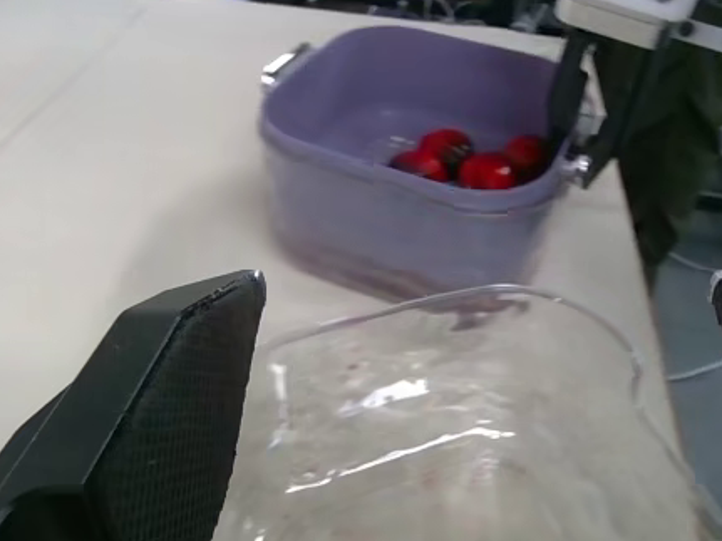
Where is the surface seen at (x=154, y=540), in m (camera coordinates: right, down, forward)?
(-0.020, 0.026, 0.068)

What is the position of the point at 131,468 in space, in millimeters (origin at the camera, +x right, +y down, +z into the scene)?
(-21, 18, 64)

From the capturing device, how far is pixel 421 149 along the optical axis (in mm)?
373

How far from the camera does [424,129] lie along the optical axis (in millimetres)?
414

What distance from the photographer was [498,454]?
27.1 centimetres

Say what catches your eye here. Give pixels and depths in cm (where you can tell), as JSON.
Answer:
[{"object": "bowl", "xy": [444, 513], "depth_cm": 25.3}, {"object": "colander", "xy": [396, 161]}]

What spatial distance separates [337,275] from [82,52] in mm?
322

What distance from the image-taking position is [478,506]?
0.837ft

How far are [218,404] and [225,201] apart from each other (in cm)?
31.5

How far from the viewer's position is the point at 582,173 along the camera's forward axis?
0.296m

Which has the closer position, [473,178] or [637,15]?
[637,15]

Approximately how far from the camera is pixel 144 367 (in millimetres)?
69

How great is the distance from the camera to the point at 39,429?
0.211 ft

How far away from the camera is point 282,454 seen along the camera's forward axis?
268 millimetres

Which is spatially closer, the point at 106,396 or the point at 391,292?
the point at 106,396

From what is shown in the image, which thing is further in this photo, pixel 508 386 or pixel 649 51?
pixel 508 386

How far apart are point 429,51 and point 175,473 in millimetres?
360

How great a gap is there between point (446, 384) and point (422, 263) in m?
0.056
